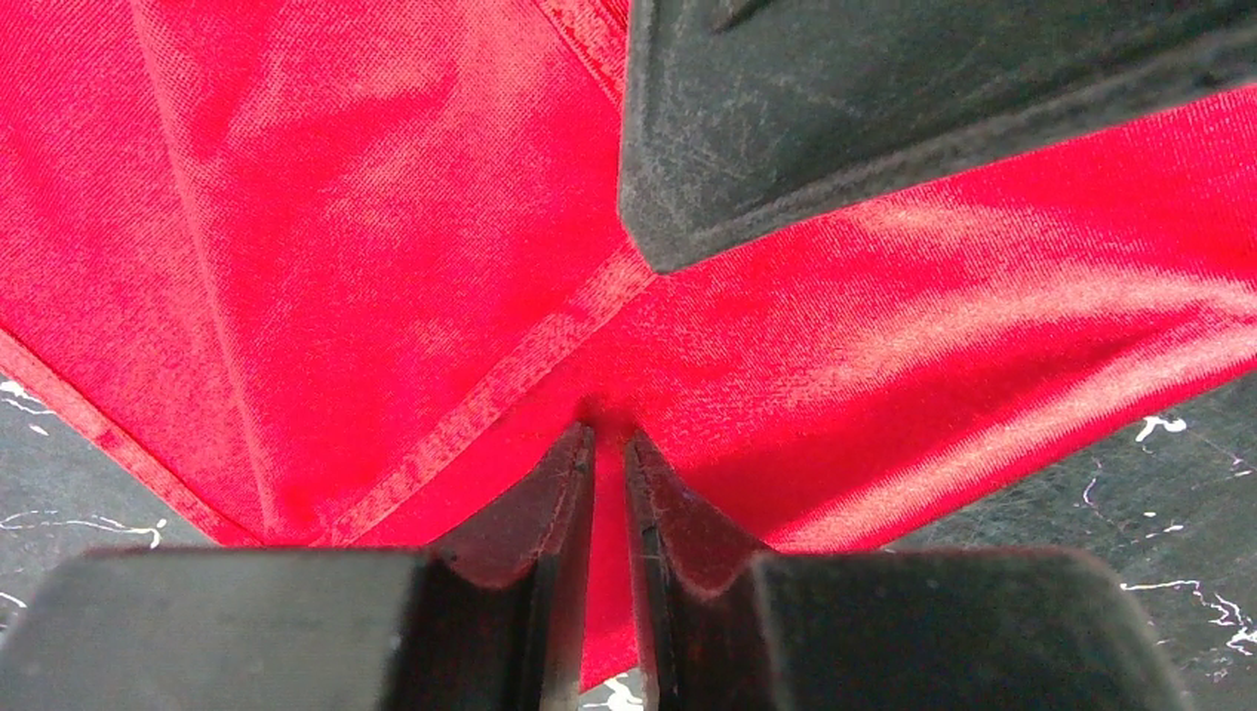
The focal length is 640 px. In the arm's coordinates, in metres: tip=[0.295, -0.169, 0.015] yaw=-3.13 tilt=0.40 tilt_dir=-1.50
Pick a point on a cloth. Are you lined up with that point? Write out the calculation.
Cloth: pixel (334, 295)
Going straight down, the gripper lands at: (606, 437)
Error right in the picture ≈ -0.059 m
Error up in the picture ≈ 0.034 m
Picture right, in the arm's axes = (cos(yaw), sin(yaw)) = (cos(-3.13), sin(-3.13)) = (-1.000, -0.012)
Picture up, in the arm's axes = (-sin(yaw), cos(yaw)) = (0.012, -1.000)
Move = error right × picture right + error up × picture up = -0.059 × (-1.000, -0.012) + 0.034 × (0.012, -1.000) = (0.059, -0.033) m
New position = tip + move = (0.295, -0.169) + (0.059, -0.033) = (0.354, -0.202) m
Distance to move = √(0.059² + (-0.033)²) = 0.068 m
Lined up (within 0.02 m)? 0.068 ≥ 0.02, so no
